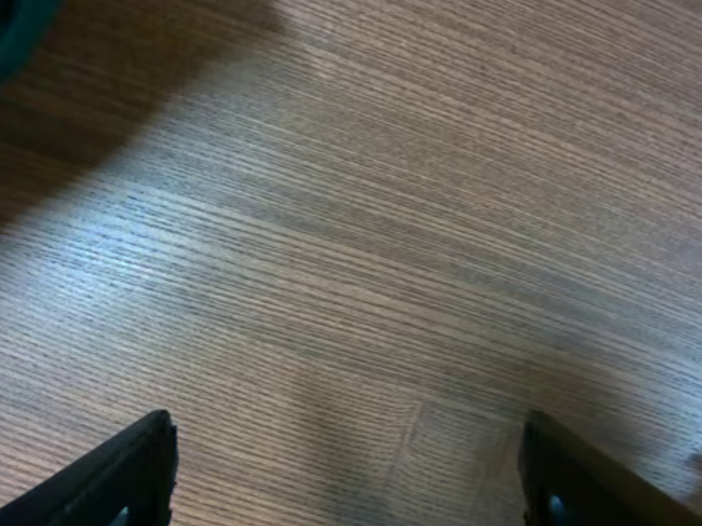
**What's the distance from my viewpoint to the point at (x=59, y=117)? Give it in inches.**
6.6 in

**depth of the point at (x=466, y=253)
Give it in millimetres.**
183 mm

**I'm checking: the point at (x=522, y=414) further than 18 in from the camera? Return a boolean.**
False

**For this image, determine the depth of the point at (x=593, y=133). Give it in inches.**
7.5 in

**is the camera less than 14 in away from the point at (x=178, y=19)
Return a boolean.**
True

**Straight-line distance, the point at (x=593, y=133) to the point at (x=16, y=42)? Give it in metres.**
0.209 m

